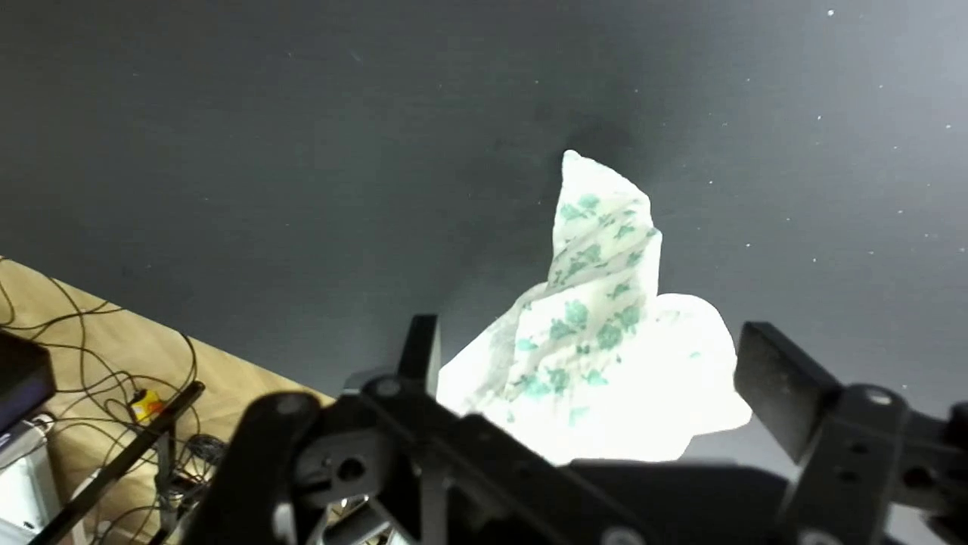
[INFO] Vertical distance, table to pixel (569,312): 147 millimeters
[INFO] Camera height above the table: 382 millimeters
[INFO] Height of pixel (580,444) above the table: 204 millimeters
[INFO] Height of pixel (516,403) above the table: 180 millimeters
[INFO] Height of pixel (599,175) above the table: 31 millimeters
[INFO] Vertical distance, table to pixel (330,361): 0 millimeters
